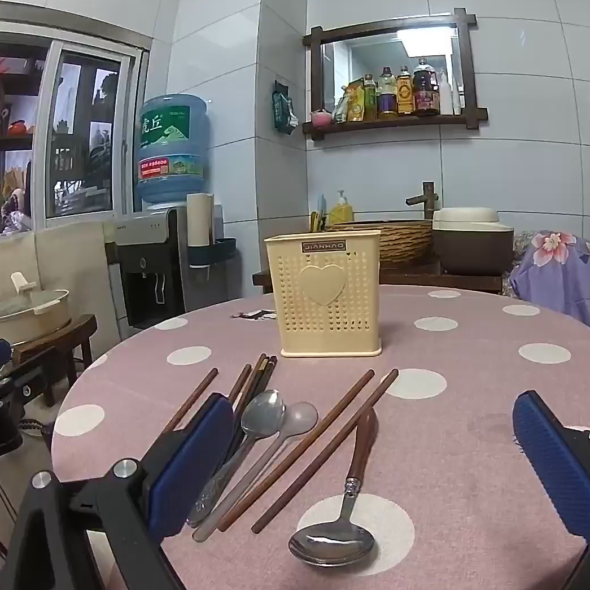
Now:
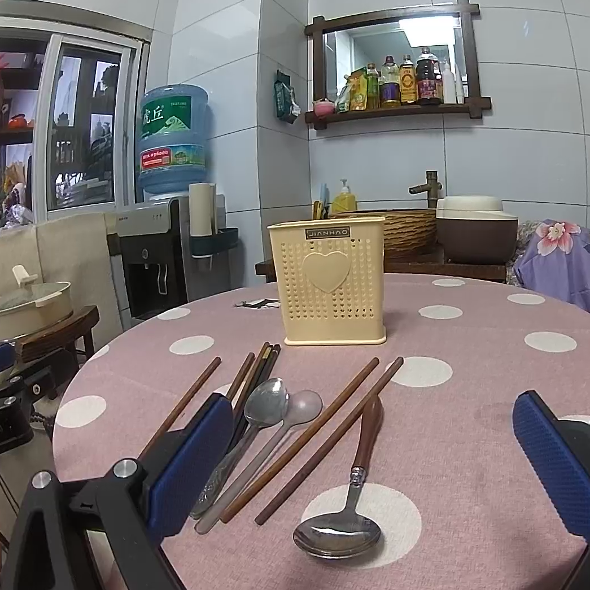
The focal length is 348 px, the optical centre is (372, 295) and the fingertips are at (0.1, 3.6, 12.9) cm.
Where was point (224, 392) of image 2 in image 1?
[224, 395]
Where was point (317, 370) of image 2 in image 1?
[313, 382]
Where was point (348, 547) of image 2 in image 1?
[342, 556]
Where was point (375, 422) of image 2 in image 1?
[369, 433]
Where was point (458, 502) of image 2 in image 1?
[451, 512]
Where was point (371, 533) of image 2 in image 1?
[365, 542]
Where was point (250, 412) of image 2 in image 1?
[247, 423]
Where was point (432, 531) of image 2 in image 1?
[425, 540]
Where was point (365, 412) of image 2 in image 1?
[359, 424]
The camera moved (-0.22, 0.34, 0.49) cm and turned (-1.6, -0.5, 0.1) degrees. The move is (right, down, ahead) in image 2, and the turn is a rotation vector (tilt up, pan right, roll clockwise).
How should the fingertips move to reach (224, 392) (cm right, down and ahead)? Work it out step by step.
In image 1: (224, 395)
Lens distortion: too large to triangulate
Depth by eye ≈ 32.6 cm
Right of the camera ≈ -15.2 cm
Down from the camera ≈ 10.0 cm
From the fingertips = (right, down, depth) − fingertips = (-15.2, 10.0, 32.6) − (0.1, 3.6, 12.9) = (-15.3, 6.4, 19.7) cm
Would the fingertips close on that exact spot? no
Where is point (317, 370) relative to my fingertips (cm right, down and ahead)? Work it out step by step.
In image 1: (313, 382)
Lens distortion: small
Corrected for the turn = (313, 382) rotated by (1.6, 0.5, -0.1) degrees = (317, 372)
Parallax in y = 372 − 370 = 2 px, too small to triangulate
Depth by eye ≈ 37.5 cm
Right of the camera ≈ -6.1 cm
Down from the camera ≈ 8.3 cm
From the fingertips = (right, down, depth) − fingertips = (-6.1, 8.3, 37.5) − (0.1, 3.6, 12.9) = (-6.2, 4.7, 24.6) cm
Would the fingertips close on that exact spot? no
